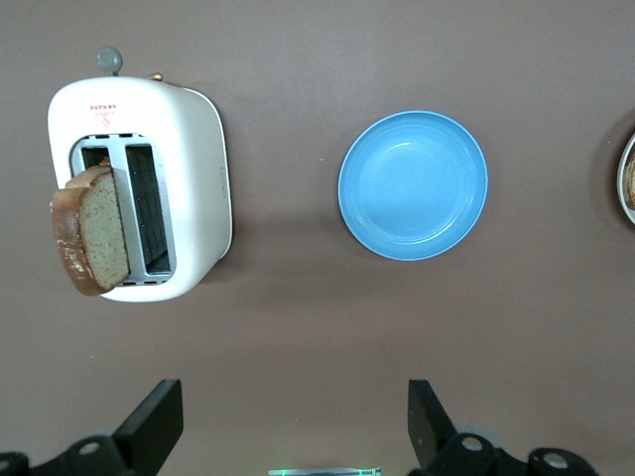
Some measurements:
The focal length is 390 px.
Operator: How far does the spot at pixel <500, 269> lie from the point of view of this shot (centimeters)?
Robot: Approximately 56.2 centimeters
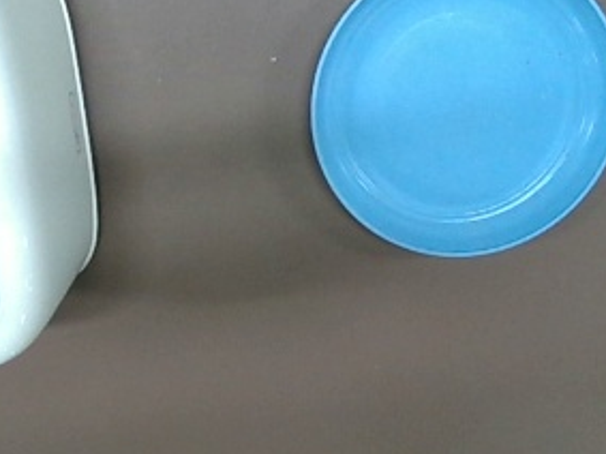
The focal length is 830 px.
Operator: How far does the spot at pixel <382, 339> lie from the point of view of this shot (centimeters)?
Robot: Approximately 60.3 centimeters
